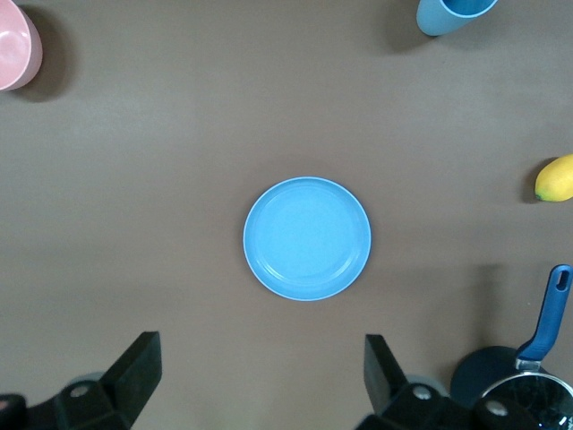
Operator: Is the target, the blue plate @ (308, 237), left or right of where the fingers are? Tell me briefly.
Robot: My answer: right.
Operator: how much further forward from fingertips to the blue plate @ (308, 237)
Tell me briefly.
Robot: Approximately 393mm.
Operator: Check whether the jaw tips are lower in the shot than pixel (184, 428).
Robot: No.
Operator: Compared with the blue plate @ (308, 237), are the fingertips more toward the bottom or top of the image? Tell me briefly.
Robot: The fingertips are nearer the bottom of the image than the blue plate @ (308, 237).
